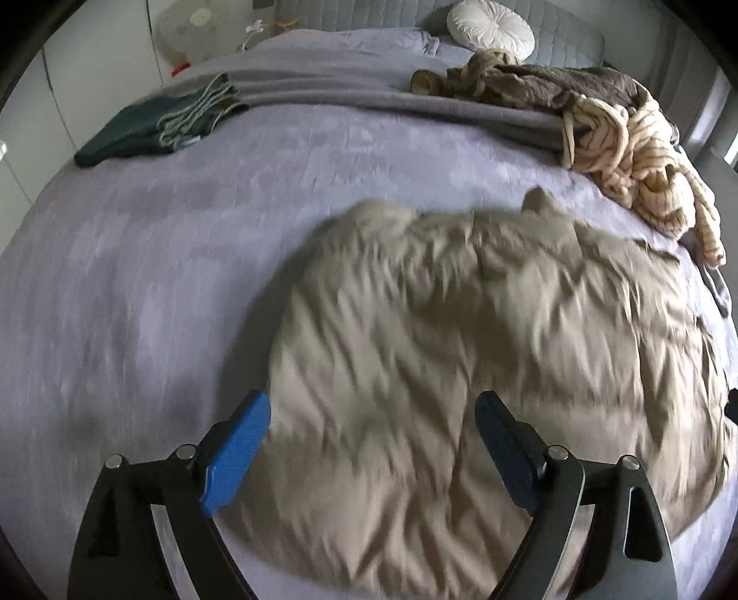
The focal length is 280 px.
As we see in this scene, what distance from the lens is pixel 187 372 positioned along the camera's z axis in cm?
17.5

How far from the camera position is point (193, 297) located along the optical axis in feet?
0.657

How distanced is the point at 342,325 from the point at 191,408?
0.124 metres

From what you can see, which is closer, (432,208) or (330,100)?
(432,208)

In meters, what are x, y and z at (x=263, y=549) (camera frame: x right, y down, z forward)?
(-0.063, 0.138, 0.117)

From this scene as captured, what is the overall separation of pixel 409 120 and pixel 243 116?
270mm

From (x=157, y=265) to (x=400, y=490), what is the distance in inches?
10.59

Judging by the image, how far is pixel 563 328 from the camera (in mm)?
129

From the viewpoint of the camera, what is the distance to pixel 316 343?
0.160 metres

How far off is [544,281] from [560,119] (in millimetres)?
384

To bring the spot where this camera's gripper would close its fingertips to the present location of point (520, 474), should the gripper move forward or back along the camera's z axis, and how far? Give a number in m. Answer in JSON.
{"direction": "back", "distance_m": 0.064}

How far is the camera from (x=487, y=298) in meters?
0.143

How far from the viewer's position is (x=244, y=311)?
0.200 metres

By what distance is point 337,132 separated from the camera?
1.067ft

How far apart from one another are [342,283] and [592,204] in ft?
1.438

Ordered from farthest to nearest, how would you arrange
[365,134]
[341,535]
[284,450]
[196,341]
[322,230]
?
[365,134] > [322,230] > [196,341] > [284,450] > [341,535]

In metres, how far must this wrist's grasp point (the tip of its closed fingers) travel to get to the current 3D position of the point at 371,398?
0.025

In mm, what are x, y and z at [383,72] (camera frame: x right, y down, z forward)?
(26, -512, 440)

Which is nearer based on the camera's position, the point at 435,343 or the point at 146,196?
the point at 435,343

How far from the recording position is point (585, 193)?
13.50 inches

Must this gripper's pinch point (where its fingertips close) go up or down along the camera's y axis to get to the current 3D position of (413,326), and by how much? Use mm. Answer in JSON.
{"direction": "up", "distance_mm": 28}

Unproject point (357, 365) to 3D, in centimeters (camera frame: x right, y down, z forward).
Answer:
(-0.7, 2.8, 15.9)

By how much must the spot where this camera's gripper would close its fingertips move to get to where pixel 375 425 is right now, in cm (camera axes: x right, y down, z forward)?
(0.3, 2.5, 1.6)

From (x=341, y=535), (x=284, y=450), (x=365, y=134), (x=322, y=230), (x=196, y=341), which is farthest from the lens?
(x=365, y=134)

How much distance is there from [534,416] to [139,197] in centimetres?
44.9

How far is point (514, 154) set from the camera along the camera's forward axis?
0.356 meters
